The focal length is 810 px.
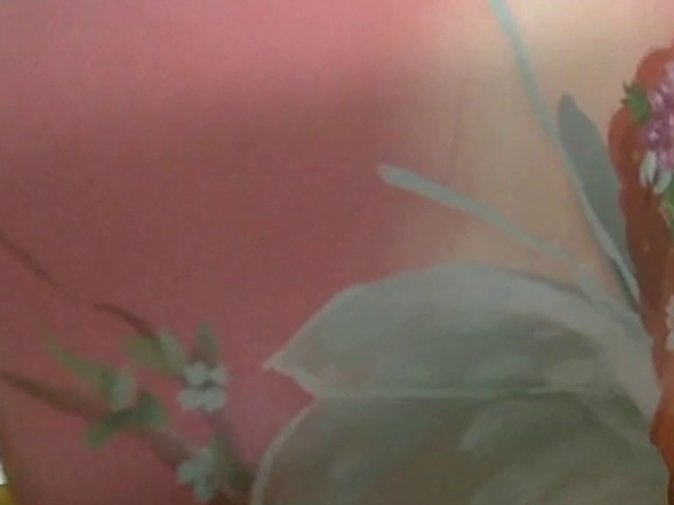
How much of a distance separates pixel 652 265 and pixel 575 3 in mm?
27

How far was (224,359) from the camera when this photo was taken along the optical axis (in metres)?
0.06

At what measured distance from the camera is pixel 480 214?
2.67 inches

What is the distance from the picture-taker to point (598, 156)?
0.238ft

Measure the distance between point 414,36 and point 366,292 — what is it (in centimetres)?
2.1

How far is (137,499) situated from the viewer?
0.06 metres

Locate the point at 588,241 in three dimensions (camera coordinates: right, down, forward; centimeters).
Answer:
(2.3, -0.1, 7.3)

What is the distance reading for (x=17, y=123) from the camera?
0.179ft

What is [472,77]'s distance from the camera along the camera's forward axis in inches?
2.59

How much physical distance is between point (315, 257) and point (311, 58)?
1.5 cm

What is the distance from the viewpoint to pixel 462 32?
6.5cm

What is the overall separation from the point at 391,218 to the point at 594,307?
2.3 cm

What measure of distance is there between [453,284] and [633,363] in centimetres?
2.2

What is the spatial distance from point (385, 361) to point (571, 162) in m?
0.03

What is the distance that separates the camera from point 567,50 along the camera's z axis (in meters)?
0.07

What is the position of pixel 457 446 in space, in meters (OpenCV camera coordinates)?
(0.010, 0.016, 0.068)

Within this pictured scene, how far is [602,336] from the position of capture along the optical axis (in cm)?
7.4

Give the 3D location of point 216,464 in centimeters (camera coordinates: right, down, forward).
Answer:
(-0.9, 1.6, 6.3)
